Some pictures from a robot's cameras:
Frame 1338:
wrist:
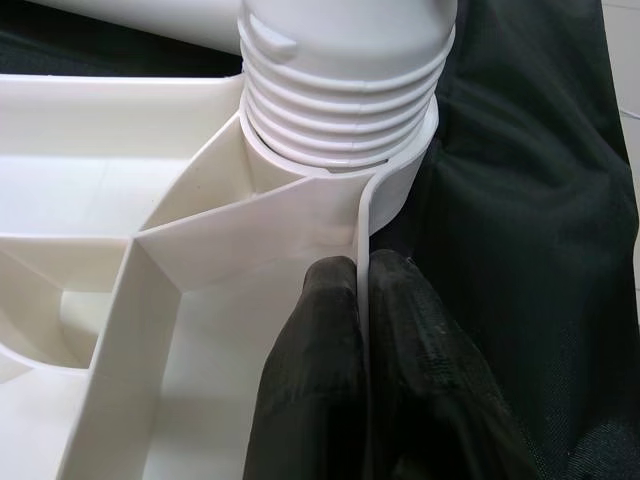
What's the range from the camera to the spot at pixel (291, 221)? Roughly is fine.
I'd say 12 cm.
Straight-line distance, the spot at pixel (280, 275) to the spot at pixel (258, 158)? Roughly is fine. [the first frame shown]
Just about 4 cm.
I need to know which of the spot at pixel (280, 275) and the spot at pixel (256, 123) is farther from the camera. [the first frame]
The spot at pixel (280, 275) is the farther one.
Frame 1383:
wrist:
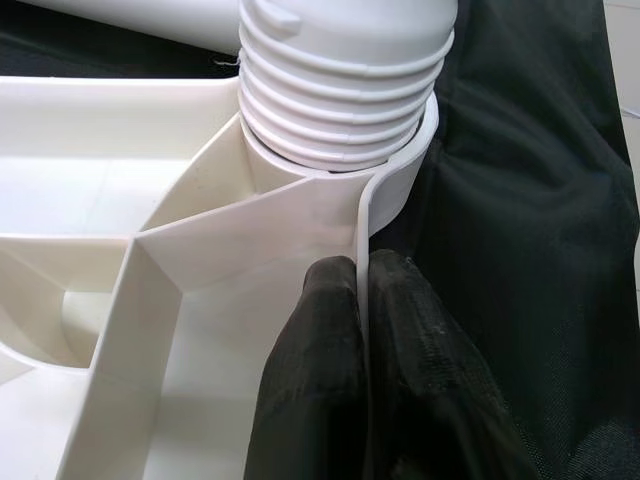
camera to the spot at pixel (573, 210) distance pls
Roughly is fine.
It's 13 cm away.
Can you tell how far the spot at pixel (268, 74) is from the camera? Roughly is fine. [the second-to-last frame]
Roughly 9 cm.
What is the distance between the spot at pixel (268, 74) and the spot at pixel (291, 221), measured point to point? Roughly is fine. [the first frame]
About 5 cm, straight-line.
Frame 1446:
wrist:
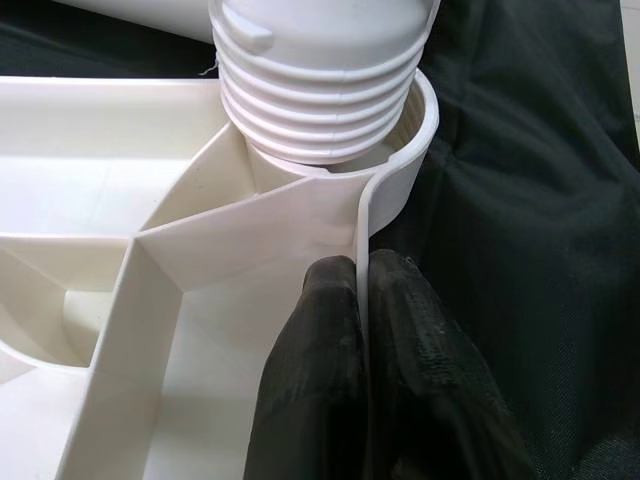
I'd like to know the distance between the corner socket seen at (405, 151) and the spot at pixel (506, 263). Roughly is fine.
About 5 cm.
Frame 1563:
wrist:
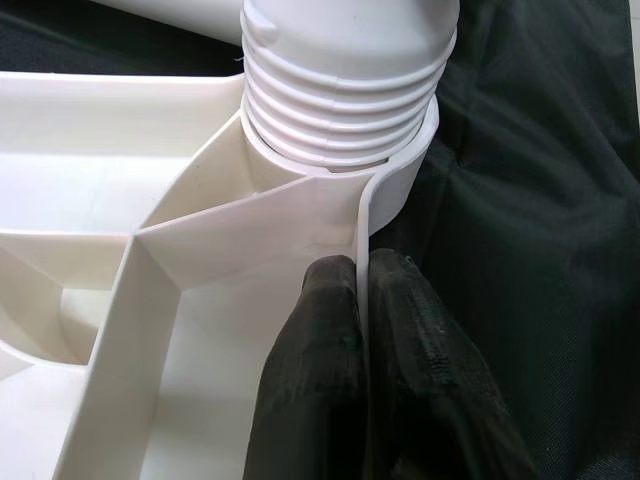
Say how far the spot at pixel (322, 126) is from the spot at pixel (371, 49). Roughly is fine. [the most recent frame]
I'd say 2 cm.
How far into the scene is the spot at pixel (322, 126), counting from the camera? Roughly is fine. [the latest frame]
It's about 10 cm away.
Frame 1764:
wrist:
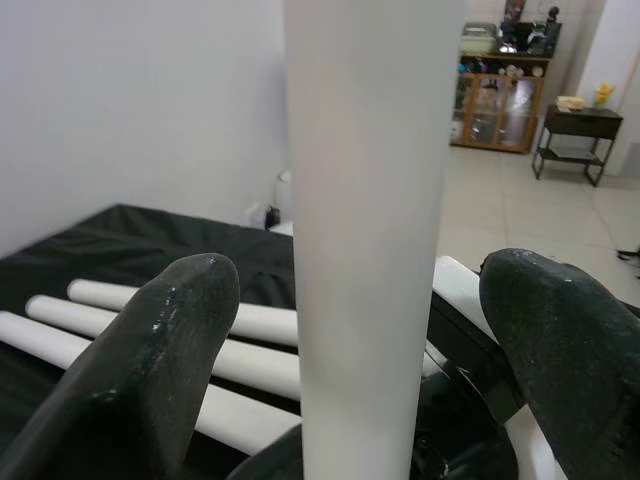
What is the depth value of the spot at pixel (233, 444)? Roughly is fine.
Approximately 26 cm.
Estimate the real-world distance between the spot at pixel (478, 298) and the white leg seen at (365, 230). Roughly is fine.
Looks like 5 cm.
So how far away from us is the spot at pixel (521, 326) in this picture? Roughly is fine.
8 cm or so.
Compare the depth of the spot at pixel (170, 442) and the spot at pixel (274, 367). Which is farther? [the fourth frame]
The spot at pixel (170, 442) is deeper.
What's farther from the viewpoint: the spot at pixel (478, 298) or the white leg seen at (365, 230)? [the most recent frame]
My answer is the spot at pixel (478, 298).
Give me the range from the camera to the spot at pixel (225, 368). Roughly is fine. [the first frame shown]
Estimated at 13 cm.
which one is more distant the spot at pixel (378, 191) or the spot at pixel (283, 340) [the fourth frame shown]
My answer is the spot at pixel (378, 191).
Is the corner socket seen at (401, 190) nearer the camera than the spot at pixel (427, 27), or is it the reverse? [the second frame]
Closer: the spot at pixel (427, 27)
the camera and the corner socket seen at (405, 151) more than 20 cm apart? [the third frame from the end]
nope
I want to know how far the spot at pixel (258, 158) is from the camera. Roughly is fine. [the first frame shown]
Roughly 12 cm from the viewpoint.
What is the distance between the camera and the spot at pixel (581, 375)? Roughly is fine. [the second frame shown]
Close to 11 cm.
